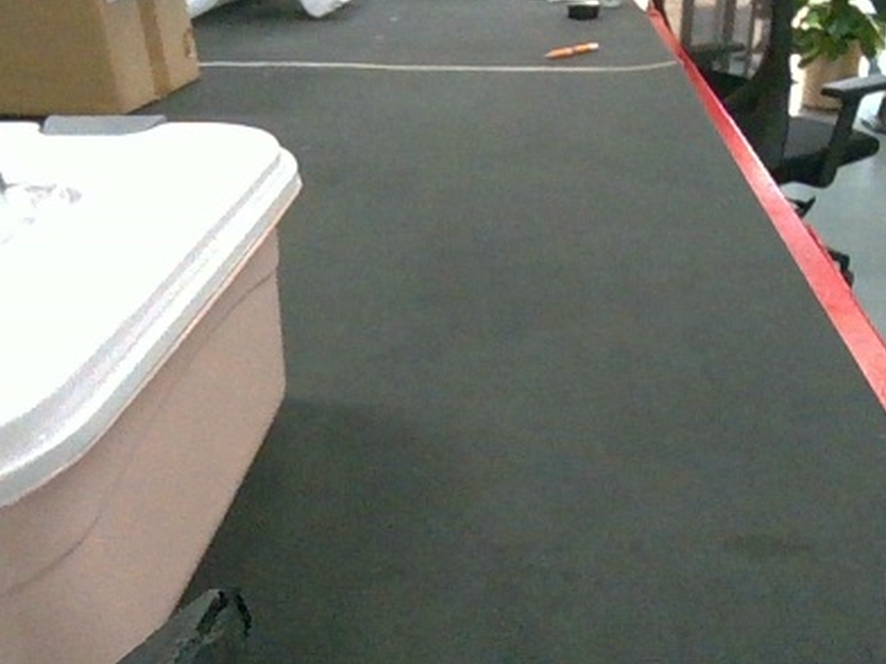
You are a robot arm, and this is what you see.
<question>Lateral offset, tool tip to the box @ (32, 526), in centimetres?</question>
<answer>Best guess: 15.3 cm to the left.</answer>
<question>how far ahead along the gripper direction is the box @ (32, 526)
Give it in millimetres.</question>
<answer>About 134 mm, forward only.</answer>
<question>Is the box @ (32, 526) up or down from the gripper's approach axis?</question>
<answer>It's down.</answer>
